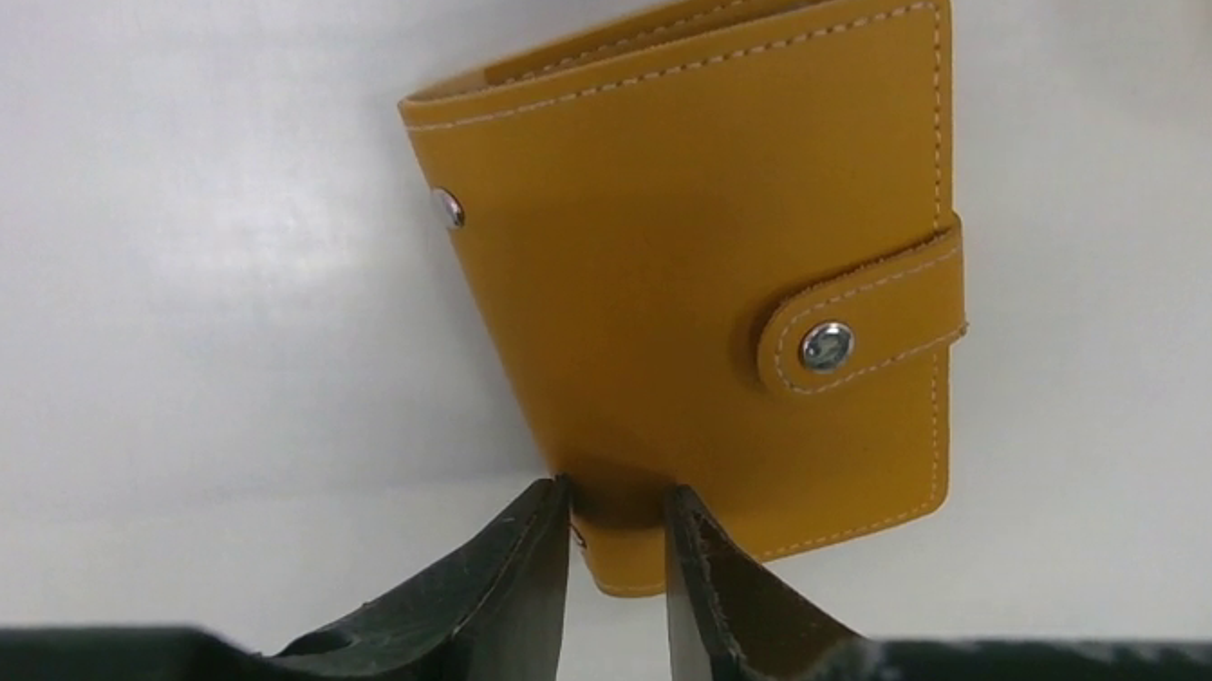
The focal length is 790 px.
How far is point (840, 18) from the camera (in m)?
0.108
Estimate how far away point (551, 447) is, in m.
0.144
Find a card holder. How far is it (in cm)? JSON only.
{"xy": [687, 165], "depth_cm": 11.5}
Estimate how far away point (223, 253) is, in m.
0.130
